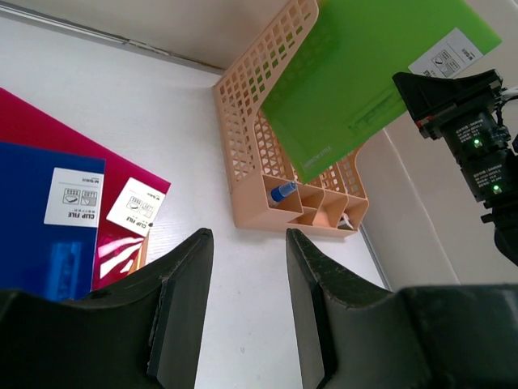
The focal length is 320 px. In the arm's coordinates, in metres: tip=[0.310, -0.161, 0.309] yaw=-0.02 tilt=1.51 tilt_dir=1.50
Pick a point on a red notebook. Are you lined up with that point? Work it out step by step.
Red notebook: at (133, 192)
Where the gripper would land if lowered straight down: (84, 335)
Gap right in the picture ≈ 0.003 m
Gap up in the picture ≈ 0.175 m
Picture right, in the arm's axes = (cos(yaw), sin(yaw)) = (cos(-0.02), sin(-0.02)) = (1.000, -0.020)
Picture up, in the arm's axes = (-sin(yaw), cos(yaw)) = (0.020, 1.000)
Move = gap right × picture right + gap up × picture up = 0.003 × (1.000, -0.020) + 0.175 × (0.020, 1.000) = (0.006, 0.175) m
Target = tip + move = (0.310, -0.161) + (0.006, 0.175) = (0.316, 0.014) m
Length of the move = √(0.006² + 0.175²) = 0.175 m
Lined up (within 0.02 m)? 0.175 ≥ 0.02, so no
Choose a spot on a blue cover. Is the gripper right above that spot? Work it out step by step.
Blue cover: at (45, 259)
Where the gripper would land if lowered straight down: (84, 335)
Gap right in the picture ≈ -0.063 m
Gap up in the picture ≈ 0.062 m
Picture right, in the arm's axes = (cos(yaw), sin(yaw)) = (cos(-0.02), sin(-0.02)) = (1.000, -0.020)
Picture up, in the arm's axes = (-sin(yaw), cos(yaw)) = (0.020, 1.000)
Move = gap right × picture right + gap up × picture up = -0.063 × (1.000, -0.020) + 0.062 × (0.020, 1.000) = (-0.062, 0.063) m
Target = tip + move = (0.310, -0.161) + (-0.062, 0.063) = (0.248, -0.098) m
Length of the move = √((-0.062)² + 0.063²) = 0.088 m
Lined up (within 0.02 m)? 0.088 ≥ 0.02, so no
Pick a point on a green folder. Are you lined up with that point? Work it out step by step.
Green folder: at (335, 95)
Where the gripper would land if lowered straight down: (84, 335)
Gap right in the picture ≈ 0.217 m
Gap up in the picture ≈ 0.351 m
Picture right, in the arm's axes = (cos(yaw), sin(yaw)) = (cos(-0.02), sin(-0.02)) = (1.000, -0.020)
Picture up, in the arm's axes = (-sin(yaw), cos(yaw)) = (0.020, 1.000)
Move = gap right × picture right + gap up × picture up = 0.217 × (1.000, -0.020) + 0.351 × (0.020, 1.000) = (0.224, 0.347) m
Target = tip + move = (0.310, -0.161) + (0.224, 0.347) = (0.534, 0.186) m
Length of the move = √(0.224² + 0.347²) = 0.413 m
Lined up (within 0.02 m)? 0.413 ≥ 0.02, so no
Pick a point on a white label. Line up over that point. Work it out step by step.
White label: at (76, 190)
Where the gripper would land if lowered straight down: (84, 335)
Gap right in the picture ≈ -0.061 m
Gap up in the picture ≈ 0.144 m
Picture right, in the arm's axes = (cos(yaw), sin(yaw)) = (cos(-0.02), sin(-0.02)) = (1.000, -0.020)
Picture up, in the arm's axes = (-sin(yaw), cos(yaw)) = (0.020, 1.000)
Move = gap right × picture right + gap up × picture up = -0.061 × (1.000, -0.020) + 0.144 × (0.020, 1.000) = (-0.058, 0.145) m
Target = tip + move = (0.310, -0.161) + (-0.058, 0.145) = (0.252, -0.016) m
Length of the move = √((-0.058)² + 0.145²) = 0.156 m
Lined up before moving (within 0.02 m)? 0.156 ≥ 0.02, so no
